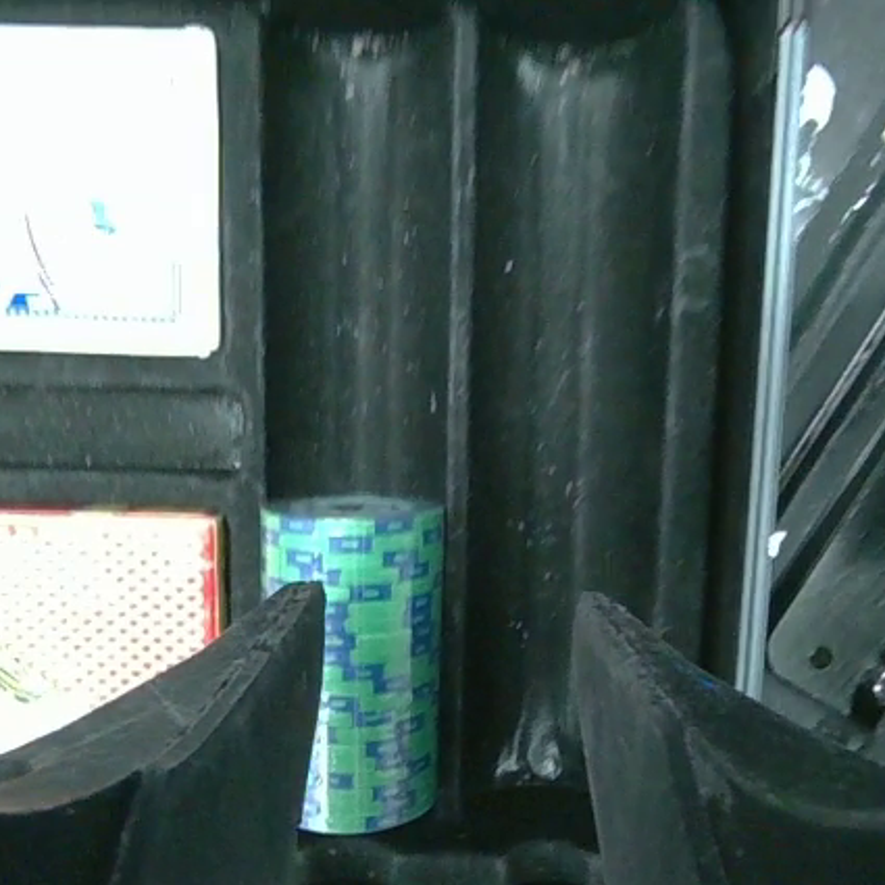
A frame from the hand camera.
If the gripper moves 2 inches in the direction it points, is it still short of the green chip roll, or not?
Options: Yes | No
No
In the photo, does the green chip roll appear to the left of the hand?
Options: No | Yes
Yes
